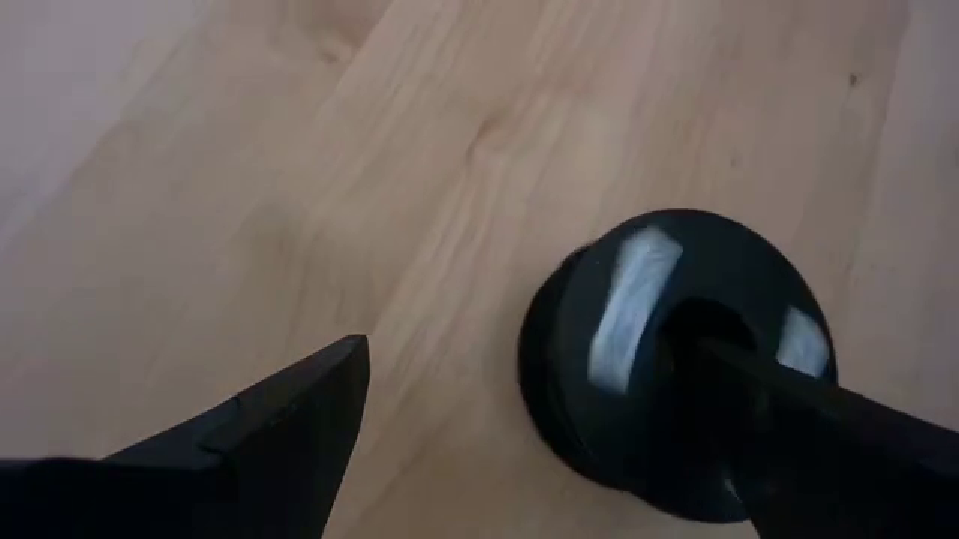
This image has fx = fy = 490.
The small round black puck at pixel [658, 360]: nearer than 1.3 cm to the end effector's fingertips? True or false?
False.

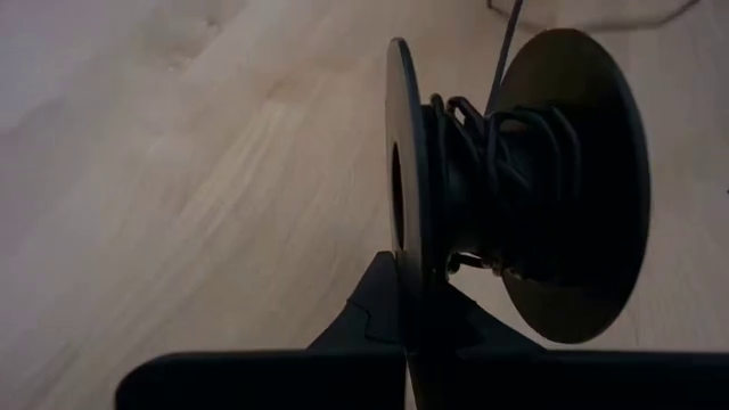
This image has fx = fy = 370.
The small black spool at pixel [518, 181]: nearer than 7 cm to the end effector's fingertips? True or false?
True.

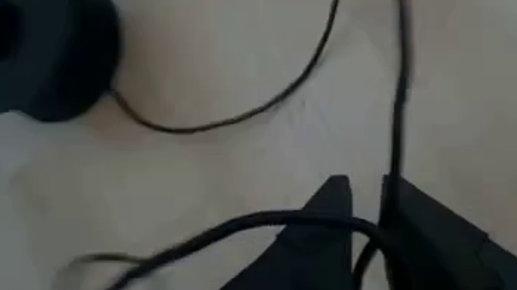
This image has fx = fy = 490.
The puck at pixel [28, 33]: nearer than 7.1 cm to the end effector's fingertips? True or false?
False.

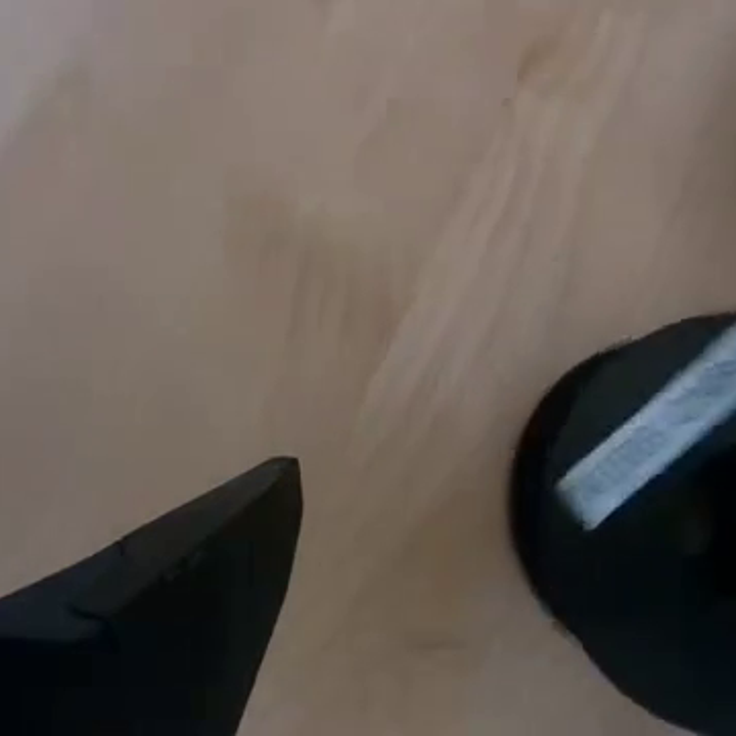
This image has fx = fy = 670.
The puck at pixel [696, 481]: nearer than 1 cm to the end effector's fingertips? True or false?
False.

